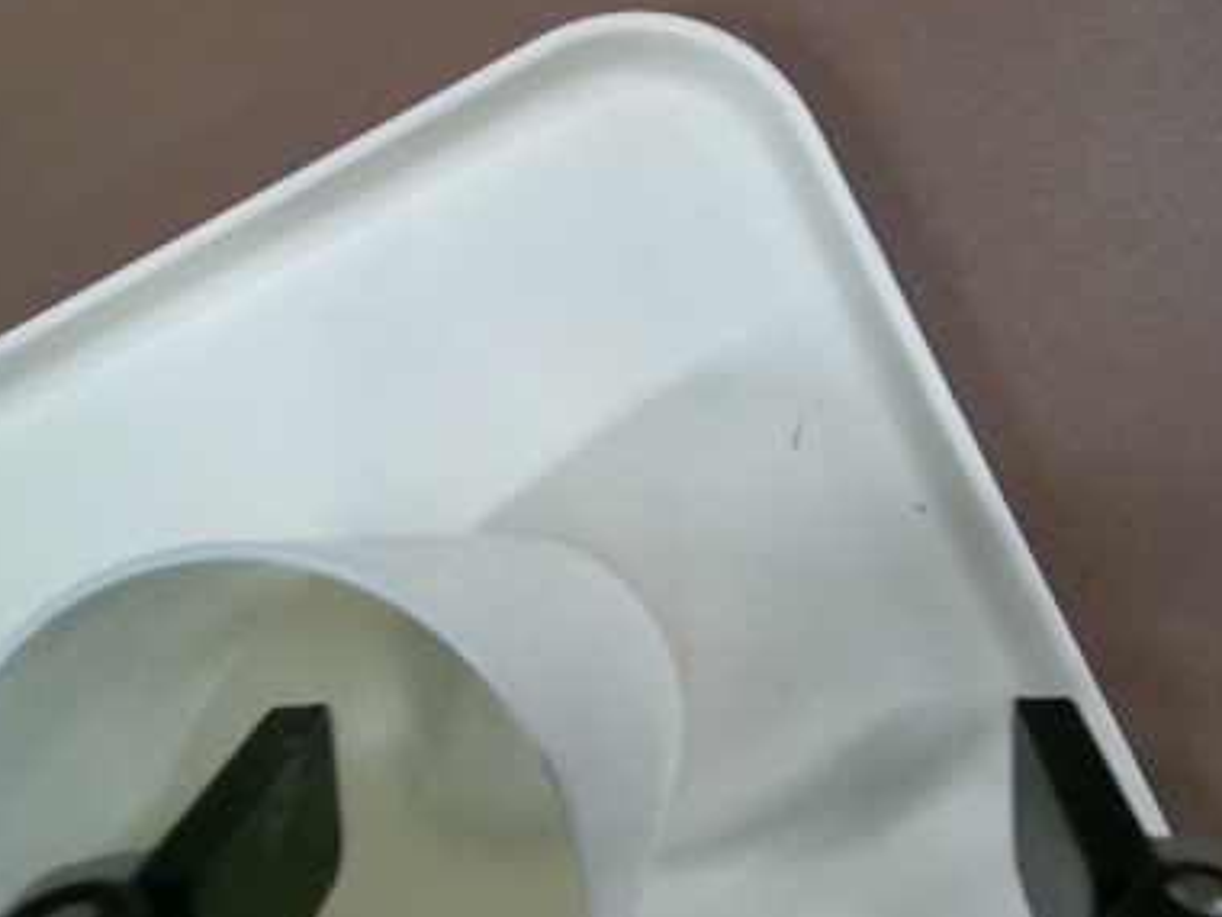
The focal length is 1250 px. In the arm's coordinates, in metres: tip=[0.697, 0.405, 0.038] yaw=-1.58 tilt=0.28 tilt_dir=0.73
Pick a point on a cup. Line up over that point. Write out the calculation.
Cup: pixel (493, 674)
Going straight down, the gripper lands at: (671, 728)
Gap right in the image ≈ -0.008 m
Gap up in the image ≈ 0.017 m
Image right, in the arm's axes = (cos(yaw), sin(yaw)) = (cos(-1.58), sin(-1.58)) = (-0.009, -1.000)
Image up, in the arm's axes = (-sin(yaw), cos(yaw)) = (1.000, -0.009)
Move = gap right * image right + gap up * image up = -0.008 * (-0.009, -1.000) + 0.017 * (1.000, -0.009) = (0.017, 0.008) m
Target = tip + move = (0.697, 0.405) + (0.017, 0.008) = (0.714, 0.413) m
Distance to move = sqrt(0.017^2 + 0.008^2) = 0.019 m
Lined up before the move (within 0.02 m)? 0.019 < 0.02, so yes
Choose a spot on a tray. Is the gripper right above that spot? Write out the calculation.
Tray: pixel (586, 304)
Going straight down, the gripper lands at: (671, 728)
Gap right in the image ≈ -0.024 m
Gap up in the image ≈ 0.060 m
Image right, in the arm's axes = (cos(yaw), sin(yaw)) = (cos(-1.58), sin(-1.58)) = (-0.009, -1.000)
Image up, in the arm's axes = (-sin(yaw), cos(yaw)) = (1.000, -0.009)
Move = gap right * image right + gap up * image up = -0.024 * (-0.009, -1.000) + 0.060 * (1.000, -0.009) = (0.060, 0.023) m
Target = tip + move = (0.697, 0.405) + (0.060, 0.023) = (0.757, 0.428) m
Distance to move = sqrt(0.060^2 + 0.023^2) = 0.064 m
Lined up (within 0.02 m)? 0.064 >= 0.02, so no
